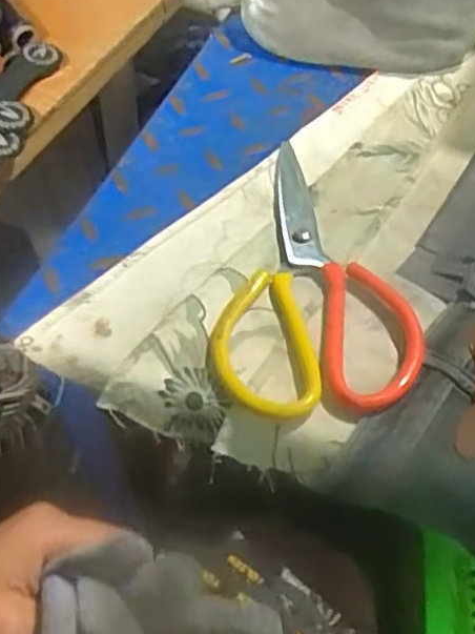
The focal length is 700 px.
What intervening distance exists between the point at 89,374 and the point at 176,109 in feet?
0.766

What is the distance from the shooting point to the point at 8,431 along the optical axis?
30.88 inches

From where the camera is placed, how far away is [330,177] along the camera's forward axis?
493 mm

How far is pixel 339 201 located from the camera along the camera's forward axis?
0.480m

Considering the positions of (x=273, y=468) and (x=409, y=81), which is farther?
(x=409, y=81)

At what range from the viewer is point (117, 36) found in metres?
0.529

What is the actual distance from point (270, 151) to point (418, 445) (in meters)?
0.247

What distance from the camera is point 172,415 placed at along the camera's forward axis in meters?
0.405

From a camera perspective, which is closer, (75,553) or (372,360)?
(75,553)

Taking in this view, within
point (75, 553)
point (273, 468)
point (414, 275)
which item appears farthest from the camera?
point (414, 275)

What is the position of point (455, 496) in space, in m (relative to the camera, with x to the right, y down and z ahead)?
(0.115, 0.095, 0.361)

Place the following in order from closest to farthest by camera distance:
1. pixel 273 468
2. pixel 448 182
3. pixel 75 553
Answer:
1. pixel 75 553
2. pixel 273 468
3. pixel 448 182

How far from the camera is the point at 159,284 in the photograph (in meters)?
0.446

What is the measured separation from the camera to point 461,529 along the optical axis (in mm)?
367

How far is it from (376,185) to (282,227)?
0.081m

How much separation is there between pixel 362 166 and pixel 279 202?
2.93 inches

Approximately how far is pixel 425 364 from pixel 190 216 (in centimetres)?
18.6

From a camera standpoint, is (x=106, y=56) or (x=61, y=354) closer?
(x=61, y=354)

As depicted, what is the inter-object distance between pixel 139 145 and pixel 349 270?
0.637 feet

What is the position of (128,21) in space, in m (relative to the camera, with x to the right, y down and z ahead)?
(-0.081, -0.222, 0.536)

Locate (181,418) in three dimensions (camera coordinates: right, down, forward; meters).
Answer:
(-0.031, 0.058, 0.405)

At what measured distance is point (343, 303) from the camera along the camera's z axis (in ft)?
1.361

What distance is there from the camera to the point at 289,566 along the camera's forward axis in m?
0.376
